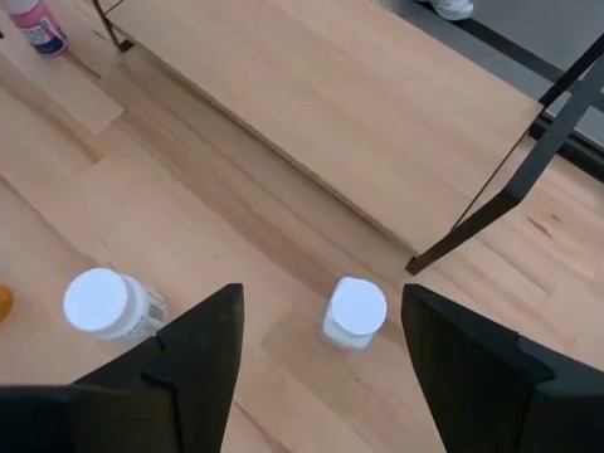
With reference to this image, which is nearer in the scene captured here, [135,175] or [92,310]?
[92,310]

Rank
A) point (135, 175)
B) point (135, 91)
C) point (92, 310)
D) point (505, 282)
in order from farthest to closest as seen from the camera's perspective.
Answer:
point (135, 91), point (135, 175), point (505, 282), point (92, 310)

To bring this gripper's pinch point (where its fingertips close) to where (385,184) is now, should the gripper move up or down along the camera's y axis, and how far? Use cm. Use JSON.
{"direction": "up", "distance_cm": 5.6}

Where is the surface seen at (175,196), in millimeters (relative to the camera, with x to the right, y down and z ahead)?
(-125, -29, 399)

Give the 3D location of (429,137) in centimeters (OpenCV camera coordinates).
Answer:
(11.6, -8.1, 37.8)

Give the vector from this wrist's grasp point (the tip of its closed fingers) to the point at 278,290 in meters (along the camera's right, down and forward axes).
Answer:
(-0.028, 0.039, 0.263)

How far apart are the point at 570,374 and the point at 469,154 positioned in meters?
0.341

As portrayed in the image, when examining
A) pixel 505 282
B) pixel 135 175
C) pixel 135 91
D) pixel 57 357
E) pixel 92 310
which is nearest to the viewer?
pixel 92 310

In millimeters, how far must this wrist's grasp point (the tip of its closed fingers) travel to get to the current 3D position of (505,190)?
146

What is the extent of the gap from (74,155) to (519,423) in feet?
1.481

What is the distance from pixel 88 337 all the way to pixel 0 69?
0.326 metres

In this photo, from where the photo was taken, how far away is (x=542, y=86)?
4.847ft

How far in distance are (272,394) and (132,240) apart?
19.1 centimetres

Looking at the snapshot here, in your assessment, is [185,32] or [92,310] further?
[185,32]

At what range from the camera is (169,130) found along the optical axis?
0.424 metres

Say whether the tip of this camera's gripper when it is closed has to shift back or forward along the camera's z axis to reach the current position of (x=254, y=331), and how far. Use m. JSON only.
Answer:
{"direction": "forward", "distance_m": 0.249}

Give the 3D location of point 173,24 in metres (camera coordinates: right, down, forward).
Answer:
(-0.132, -0.207, 0.414)

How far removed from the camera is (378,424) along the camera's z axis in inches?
13.27

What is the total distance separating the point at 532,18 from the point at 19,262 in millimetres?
1863

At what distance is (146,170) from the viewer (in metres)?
0.408

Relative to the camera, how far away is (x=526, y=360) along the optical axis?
0.217 feet

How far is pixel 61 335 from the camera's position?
0.351 m

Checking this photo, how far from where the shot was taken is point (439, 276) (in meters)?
0.381

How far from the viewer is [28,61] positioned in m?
0.449

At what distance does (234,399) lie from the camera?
339 millimetres

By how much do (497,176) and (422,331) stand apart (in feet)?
1.224
